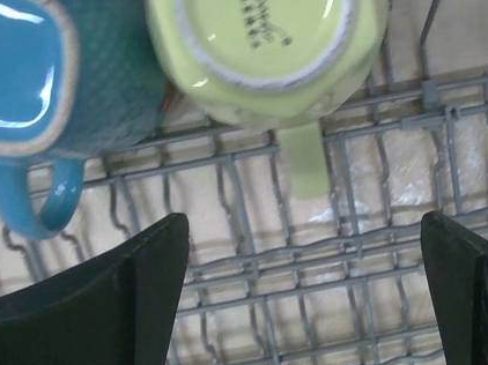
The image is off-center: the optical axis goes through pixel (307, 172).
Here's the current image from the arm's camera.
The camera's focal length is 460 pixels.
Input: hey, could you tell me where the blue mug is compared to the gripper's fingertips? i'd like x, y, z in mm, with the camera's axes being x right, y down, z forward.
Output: (-72, -44, -23)
